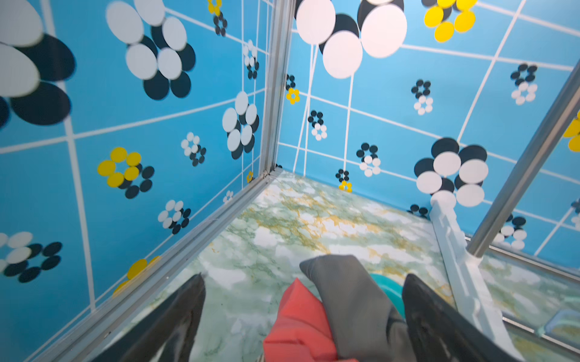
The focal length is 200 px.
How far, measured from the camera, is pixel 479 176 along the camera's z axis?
472 mm

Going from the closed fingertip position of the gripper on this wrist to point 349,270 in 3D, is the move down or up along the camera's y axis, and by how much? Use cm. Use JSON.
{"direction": "down", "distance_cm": 3.1}

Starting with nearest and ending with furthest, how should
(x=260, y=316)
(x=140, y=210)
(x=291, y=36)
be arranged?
(x=260, y=316)
(x=140, y=210)
(x=291, y=36)

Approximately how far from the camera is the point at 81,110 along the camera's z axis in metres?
0.201

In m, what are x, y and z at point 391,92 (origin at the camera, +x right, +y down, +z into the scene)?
(0.212, -0.168, 0.468)

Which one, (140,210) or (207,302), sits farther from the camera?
(140,210)

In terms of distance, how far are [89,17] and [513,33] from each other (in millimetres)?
630

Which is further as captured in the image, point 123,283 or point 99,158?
point 123,283

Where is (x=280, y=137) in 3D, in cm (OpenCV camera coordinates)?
(-5.5, -9.0, 59.4)

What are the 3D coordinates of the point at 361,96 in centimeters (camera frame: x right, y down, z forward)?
(14.8, -16.7, 49.0)

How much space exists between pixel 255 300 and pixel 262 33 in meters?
0.480

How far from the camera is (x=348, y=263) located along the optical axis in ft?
0.587

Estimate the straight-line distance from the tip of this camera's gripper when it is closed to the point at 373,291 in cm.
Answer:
11.3

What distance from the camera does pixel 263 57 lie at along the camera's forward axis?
0.478m

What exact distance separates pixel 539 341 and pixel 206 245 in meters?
0.492

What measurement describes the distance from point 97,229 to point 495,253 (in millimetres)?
678

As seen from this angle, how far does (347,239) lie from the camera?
0.390 m

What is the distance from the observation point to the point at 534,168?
0.864 ft

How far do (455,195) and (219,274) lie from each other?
21.59 inches

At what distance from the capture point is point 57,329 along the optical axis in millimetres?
230

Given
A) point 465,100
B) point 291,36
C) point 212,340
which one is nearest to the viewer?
point 212,340

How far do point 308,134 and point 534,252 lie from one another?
612 mm

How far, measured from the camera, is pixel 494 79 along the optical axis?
40.5 centimetres

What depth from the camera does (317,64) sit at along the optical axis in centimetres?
49.4

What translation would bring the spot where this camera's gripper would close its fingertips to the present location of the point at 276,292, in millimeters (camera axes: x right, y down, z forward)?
(-32, 108, 185)

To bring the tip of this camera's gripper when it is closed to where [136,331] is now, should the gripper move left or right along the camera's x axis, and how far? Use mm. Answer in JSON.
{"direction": "left", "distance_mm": 50}

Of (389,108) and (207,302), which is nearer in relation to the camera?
(207,302)
